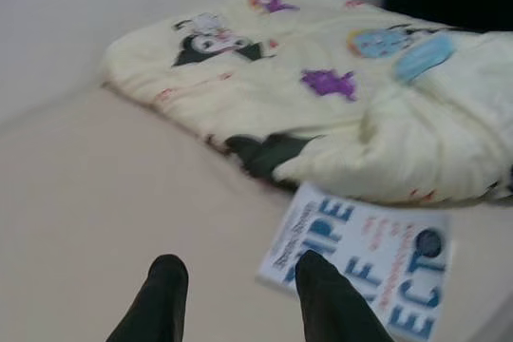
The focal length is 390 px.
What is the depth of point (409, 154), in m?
0.454
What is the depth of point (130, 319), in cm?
7.4
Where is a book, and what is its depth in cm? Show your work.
Pixel: (371, 257)
Edges: (284, 217), (443, 285)
Size in the image = sqrt((443 - 284)^2 + (285 - 217)^2) = 173 px
Actual size ≈ 18.8 cm
Distance = focal length * actual size / size in the image = 390 * 18.8 / 173 = 42.4 cm
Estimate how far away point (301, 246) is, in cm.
47.0
